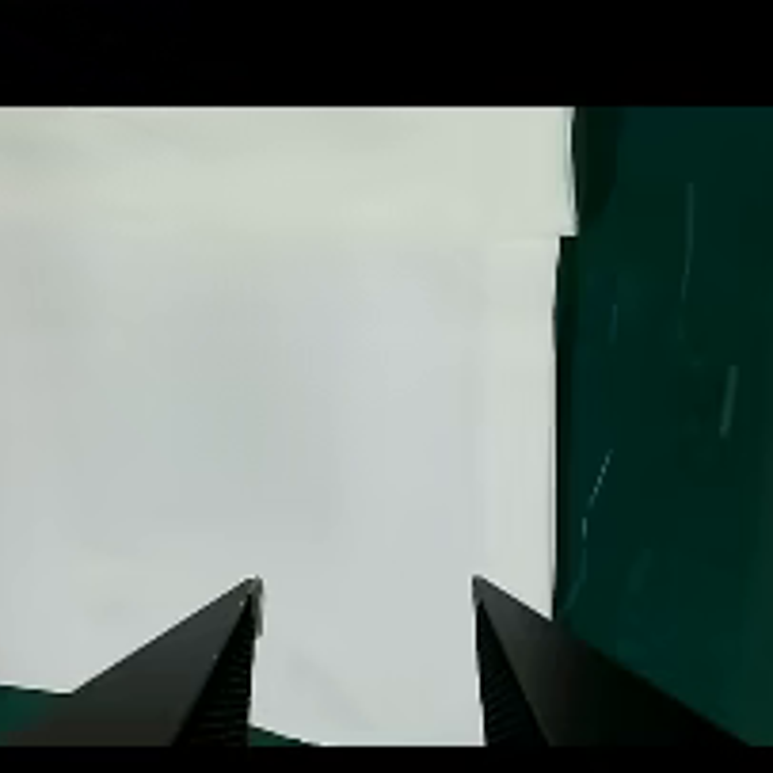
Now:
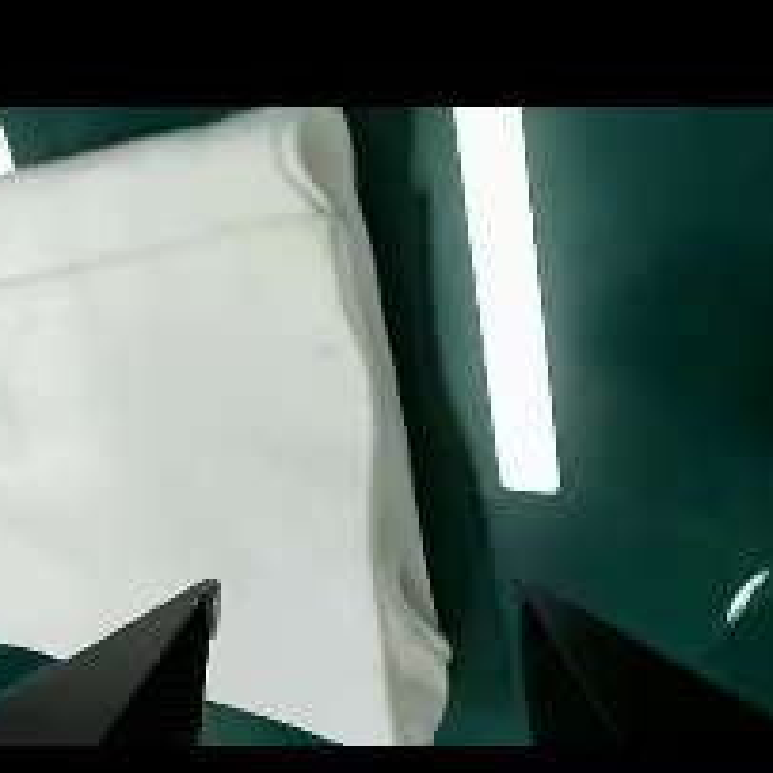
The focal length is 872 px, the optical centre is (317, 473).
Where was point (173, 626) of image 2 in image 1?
on the gripper
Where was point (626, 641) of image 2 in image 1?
on the gripper
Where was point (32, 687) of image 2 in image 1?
on the gripper
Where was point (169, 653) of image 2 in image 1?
on the gripper
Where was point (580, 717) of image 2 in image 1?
on the gripper
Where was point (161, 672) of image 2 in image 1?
on the gripper
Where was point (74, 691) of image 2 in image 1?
on the gripper
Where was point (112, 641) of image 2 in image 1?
on the gripper
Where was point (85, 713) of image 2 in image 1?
on the gripper
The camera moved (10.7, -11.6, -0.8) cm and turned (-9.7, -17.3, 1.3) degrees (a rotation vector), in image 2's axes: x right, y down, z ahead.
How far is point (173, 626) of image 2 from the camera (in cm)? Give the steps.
Same point in image 1: it moves with the camera, so can't triangulate
Depth by eye ≈ 14.3 cm
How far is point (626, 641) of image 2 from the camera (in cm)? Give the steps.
Same point in image 1: it moves with the camera, so can't triangulate
Depth by eye ≈ 13.8 cm
